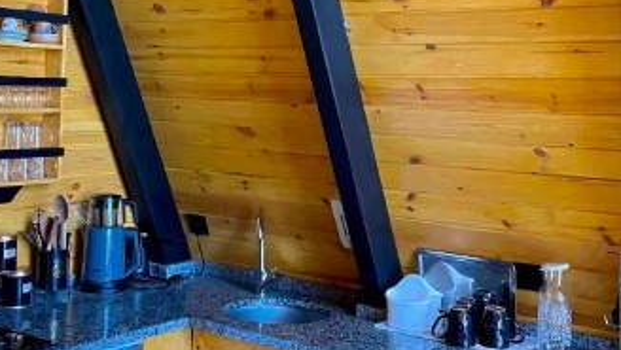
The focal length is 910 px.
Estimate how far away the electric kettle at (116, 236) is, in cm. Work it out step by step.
Endpoints: (112, 193), (112, 288)
Real size ≈ 33.5 cm
Size in the image = 288 − 193 = 95 px
Depth = focal length × real size ÷ size in the image = 910 × 33.5 ÷ 95 = 320.9 cm
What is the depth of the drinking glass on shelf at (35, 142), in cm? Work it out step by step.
Endpoints: (34, 121), (36, 179)
Real size ≈ 19.5 cm
Size in the image = √((36 − 34)² + (179 − 121)²) = 58 px
Depth = focal length × real size ÷ size in the image = 910 × 19.5 ÷ 58 = 305.9 cm
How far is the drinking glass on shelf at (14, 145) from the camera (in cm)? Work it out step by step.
Endpoints: (13, 119), (17, 180)
Real size ≈ 20.2 cm
Size in the image = √((17 − 13)² + (180 − 119)²) = 61 px
Depth = focal length × real size ÷ size in the image = 910 × 20.2 ÷ 61 = 301.3 cm
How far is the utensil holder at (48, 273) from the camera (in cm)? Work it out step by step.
Endpoints: (50, 248), (50, 293)
Real size ≈ 15.3 cm
Size in the image = 293 − 248 = 45 px
Depth = focal length × real size ÷ size in the image = 910 × 15.3 ÷ 45 = 309.4 cm
